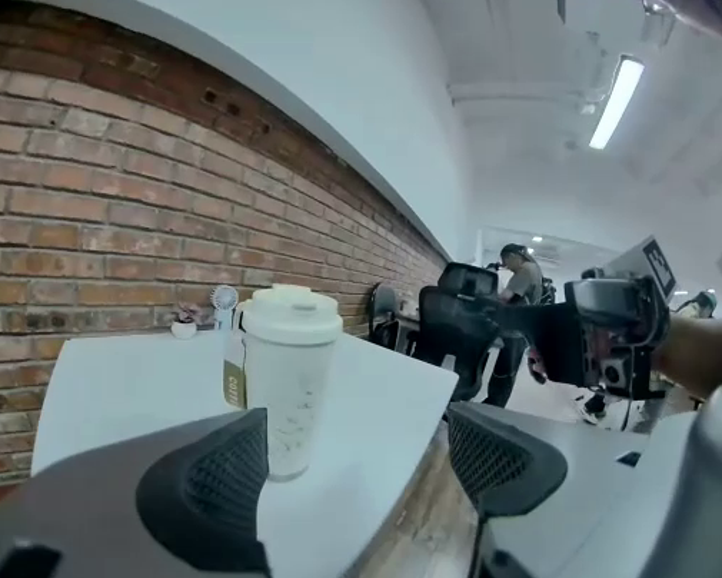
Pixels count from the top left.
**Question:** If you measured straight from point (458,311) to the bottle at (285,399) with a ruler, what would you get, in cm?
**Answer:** Just about 109.0 centimeters.

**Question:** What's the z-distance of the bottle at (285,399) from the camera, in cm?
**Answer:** I'd estimate 16.1 centimeters.

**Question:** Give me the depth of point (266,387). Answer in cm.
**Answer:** I'd say 15.7 centimeters.

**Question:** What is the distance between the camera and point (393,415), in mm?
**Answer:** It's roughly 329 millimeters from the lens.

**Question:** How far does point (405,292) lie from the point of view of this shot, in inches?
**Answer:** The camera is 67.6 inches from point (405,292).

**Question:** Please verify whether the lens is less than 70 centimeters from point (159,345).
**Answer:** yes

